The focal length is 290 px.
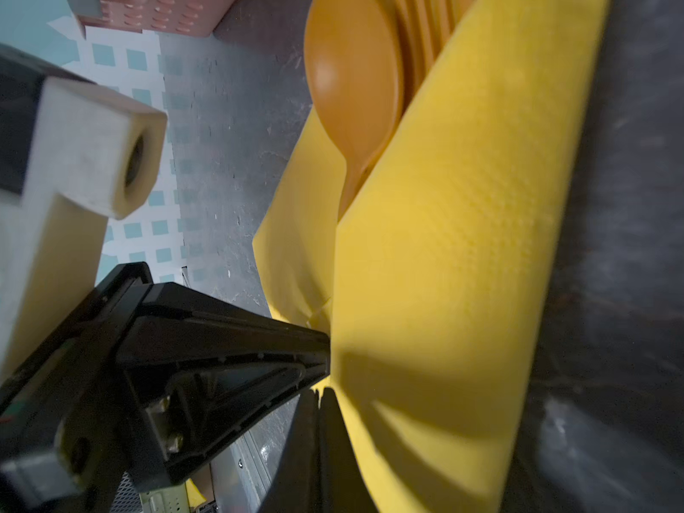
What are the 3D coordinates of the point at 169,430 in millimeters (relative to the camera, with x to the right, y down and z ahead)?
(-68, 64, 110)

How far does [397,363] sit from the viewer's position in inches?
3.33

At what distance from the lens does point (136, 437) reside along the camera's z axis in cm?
9.9

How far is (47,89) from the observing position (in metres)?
0.062

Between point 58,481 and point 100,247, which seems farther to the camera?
point 100,247

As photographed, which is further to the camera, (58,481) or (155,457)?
(155,457)

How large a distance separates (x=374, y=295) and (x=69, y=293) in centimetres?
10.7

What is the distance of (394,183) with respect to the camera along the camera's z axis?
2.84 inches

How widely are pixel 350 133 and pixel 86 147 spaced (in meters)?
0.072

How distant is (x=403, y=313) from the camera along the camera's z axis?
80mm

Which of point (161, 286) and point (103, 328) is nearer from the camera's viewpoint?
point (103, 328)

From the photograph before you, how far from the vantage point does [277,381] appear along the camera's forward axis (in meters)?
0.127

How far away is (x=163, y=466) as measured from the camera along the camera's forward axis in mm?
107

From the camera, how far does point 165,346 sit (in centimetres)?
9.6

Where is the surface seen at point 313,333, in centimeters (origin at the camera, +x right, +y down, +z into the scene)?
(-1.4, 3.2, 12.9)

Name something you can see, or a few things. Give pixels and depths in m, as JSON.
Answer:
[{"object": "orange spoon", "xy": [353, 89], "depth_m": 0.079}]
